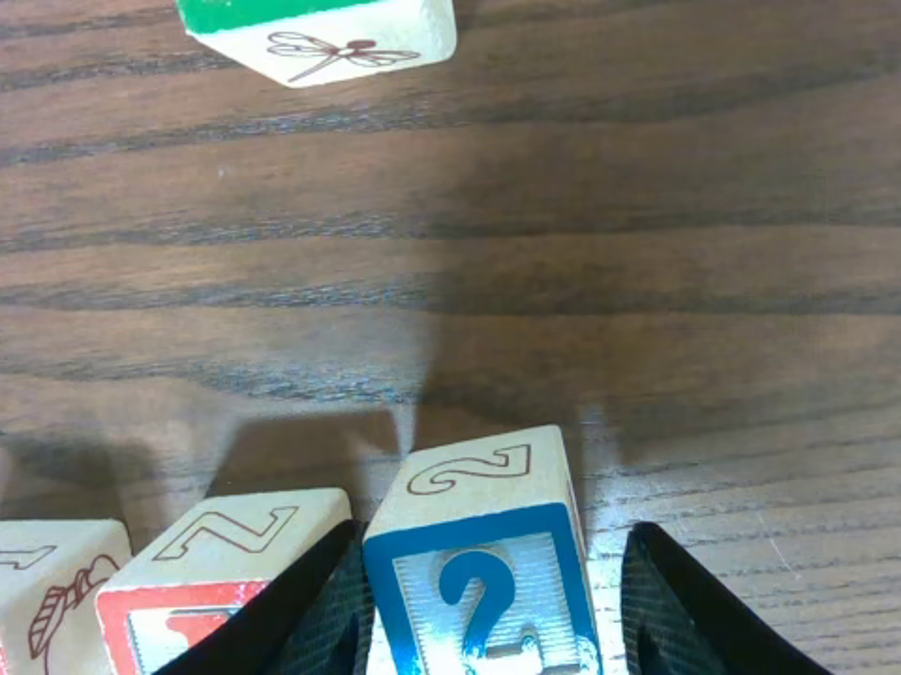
pointing line of jaws within 0.038 m of the white block near [323, 40]
=> No
